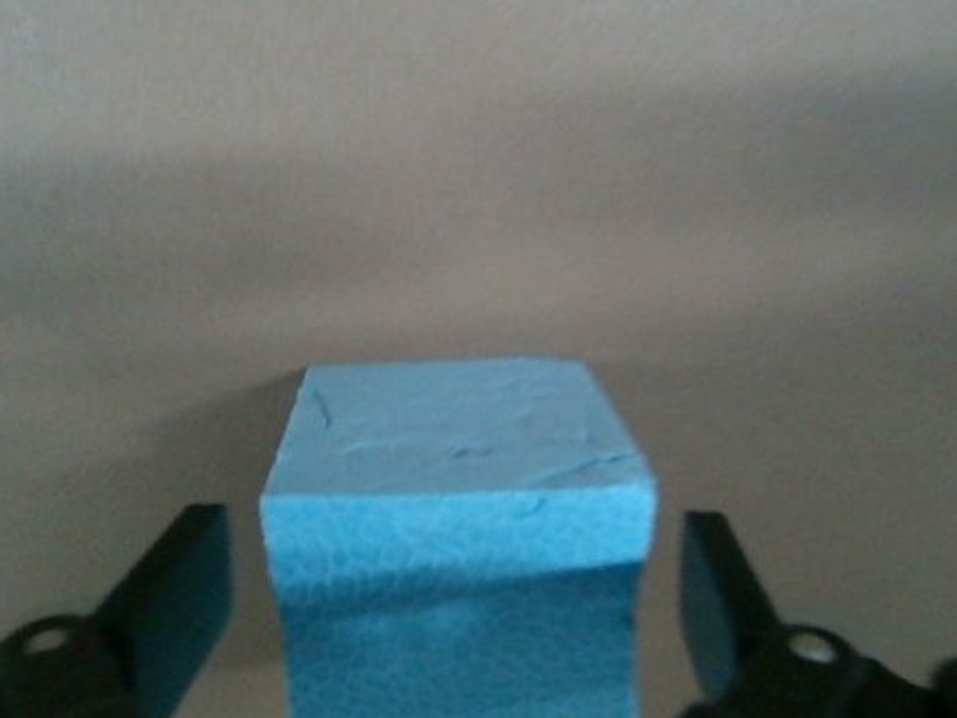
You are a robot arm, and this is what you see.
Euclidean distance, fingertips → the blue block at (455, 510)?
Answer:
44 millimeters
